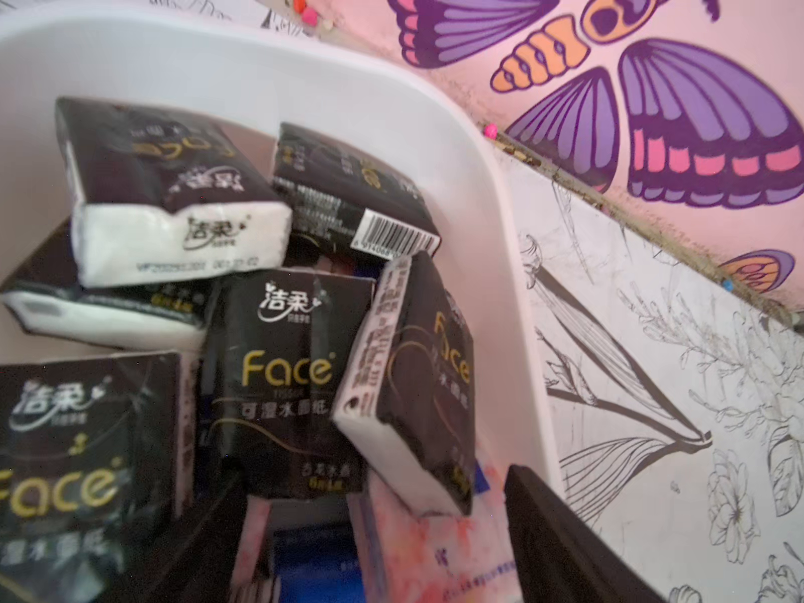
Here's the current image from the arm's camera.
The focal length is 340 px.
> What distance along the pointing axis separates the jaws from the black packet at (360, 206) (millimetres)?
51
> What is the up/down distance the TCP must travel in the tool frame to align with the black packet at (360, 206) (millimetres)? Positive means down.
-62
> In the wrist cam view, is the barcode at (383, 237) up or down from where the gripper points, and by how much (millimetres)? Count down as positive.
-52
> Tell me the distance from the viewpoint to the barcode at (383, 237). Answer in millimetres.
119
